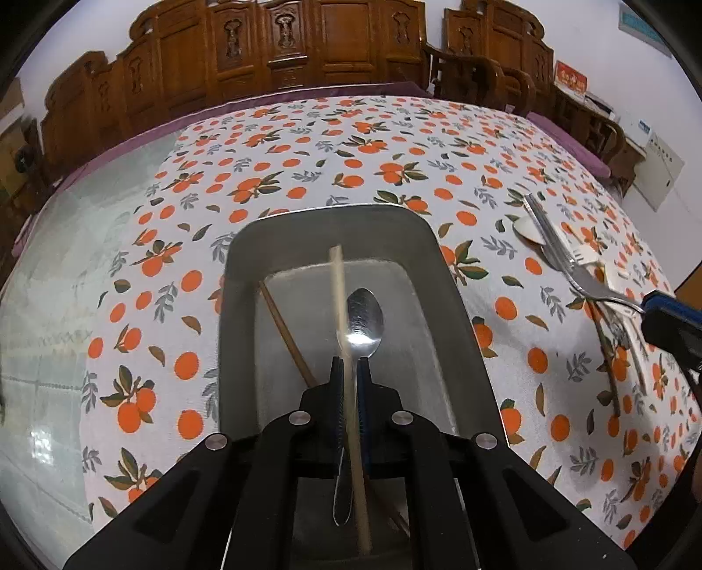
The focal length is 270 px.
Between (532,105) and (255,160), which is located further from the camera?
(532,105)

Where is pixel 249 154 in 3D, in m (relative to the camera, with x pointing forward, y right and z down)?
(0.310, -0.137, -0.196)

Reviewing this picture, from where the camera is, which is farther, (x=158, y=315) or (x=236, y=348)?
(x=158, y=315)

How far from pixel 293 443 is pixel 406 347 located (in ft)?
0.376

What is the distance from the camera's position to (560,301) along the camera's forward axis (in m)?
0.193

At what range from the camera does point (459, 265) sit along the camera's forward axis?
0.209 metres

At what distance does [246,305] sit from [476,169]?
1.044 ft

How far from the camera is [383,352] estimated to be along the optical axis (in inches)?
6.63

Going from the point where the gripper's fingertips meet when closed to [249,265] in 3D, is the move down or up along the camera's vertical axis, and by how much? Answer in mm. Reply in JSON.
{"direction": "up", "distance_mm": 56}

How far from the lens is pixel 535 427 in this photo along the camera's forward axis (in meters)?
0.138

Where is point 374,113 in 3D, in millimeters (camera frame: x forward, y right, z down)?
(390, 42, -322)

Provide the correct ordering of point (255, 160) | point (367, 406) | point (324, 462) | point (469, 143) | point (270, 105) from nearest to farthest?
point (324, 462), point (367, 406), point (255, 160), point (469, 143), point (270, 105)

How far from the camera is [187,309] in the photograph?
0.185 meters

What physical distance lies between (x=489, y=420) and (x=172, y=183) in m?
0.414

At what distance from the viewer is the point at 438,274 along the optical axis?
0.151 m

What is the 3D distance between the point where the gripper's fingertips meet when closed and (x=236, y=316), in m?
0.070

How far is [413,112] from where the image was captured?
1.328 ft

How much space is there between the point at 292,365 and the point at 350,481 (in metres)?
0.079

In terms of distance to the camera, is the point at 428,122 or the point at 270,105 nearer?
the point at 428,122

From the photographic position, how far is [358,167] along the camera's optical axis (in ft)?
0.931

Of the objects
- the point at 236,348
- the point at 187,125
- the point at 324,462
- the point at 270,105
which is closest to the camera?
the point at 324,462

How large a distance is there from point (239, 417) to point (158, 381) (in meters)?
0.091

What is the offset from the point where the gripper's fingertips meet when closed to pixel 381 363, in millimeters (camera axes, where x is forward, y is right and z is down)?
(34, 19, 6)

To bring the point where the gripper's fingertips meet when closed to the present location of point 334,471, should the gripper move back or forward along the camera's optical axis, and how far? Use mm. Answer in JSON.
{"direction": "back", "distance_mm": 65}

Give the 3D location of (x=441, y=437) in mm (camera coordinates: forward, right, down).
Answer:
(69, 27, 41)

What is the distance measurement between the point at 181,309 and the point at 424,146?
1.148 feet

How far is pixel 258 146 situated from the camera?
323mm
